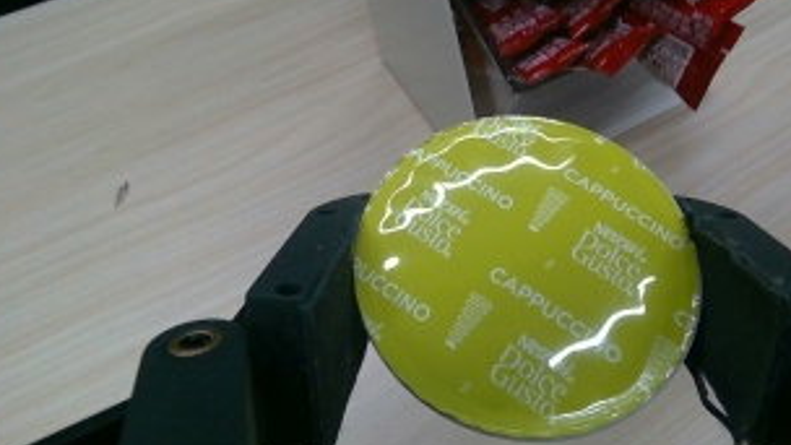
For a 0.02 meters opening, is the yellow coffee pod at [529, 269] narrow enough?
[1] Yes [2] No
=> [2]
